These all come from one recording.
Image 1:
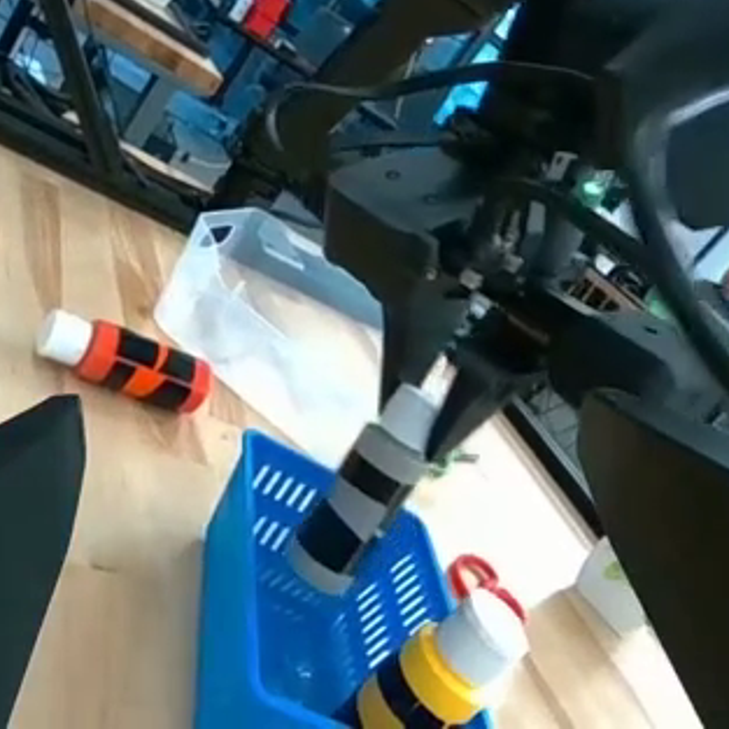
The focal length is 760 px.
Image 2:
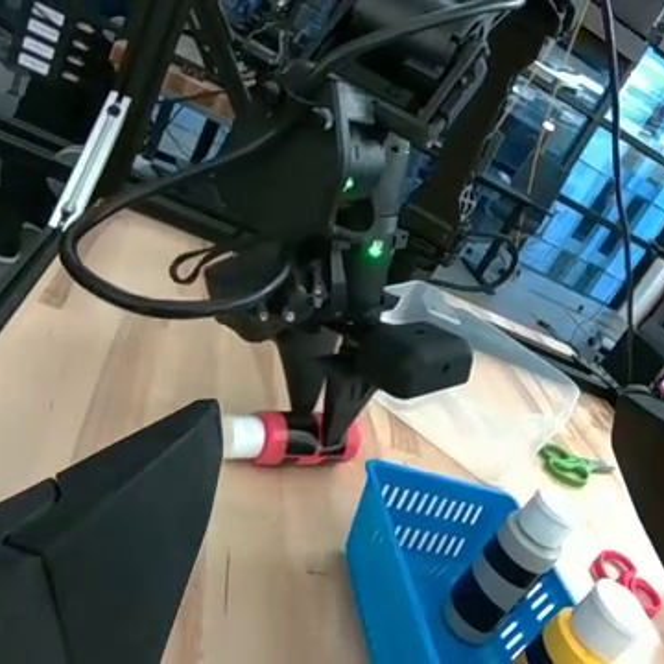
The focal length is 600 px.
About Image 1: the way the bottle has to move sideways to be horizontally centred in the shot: right.
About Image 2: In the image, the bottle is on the right.
